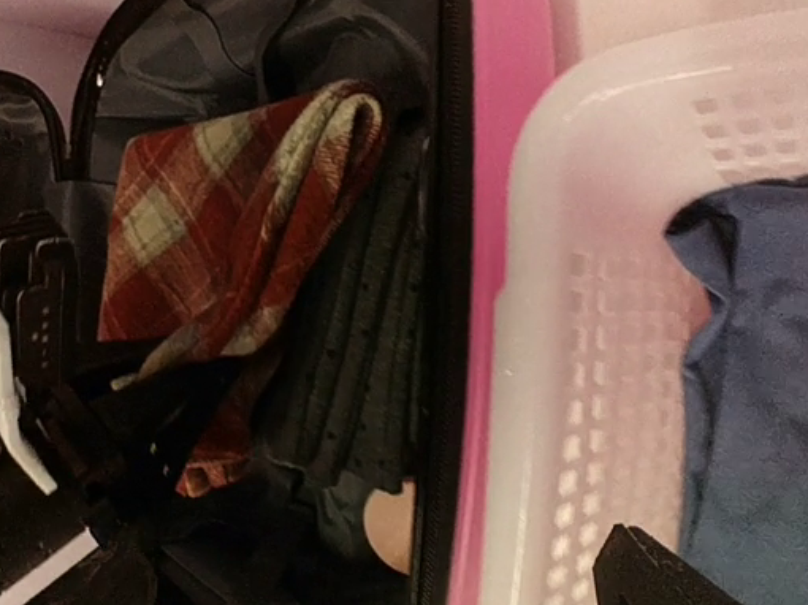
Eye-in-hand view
Poking the blue cloth at column 788, row 369 so it moves away from the image's vertical centre line: left or right side?
left
Moving sideways at a steady speed, the blue cloth at column 788, row 369 would exit the picture quickest by heading which way, left or right?
right
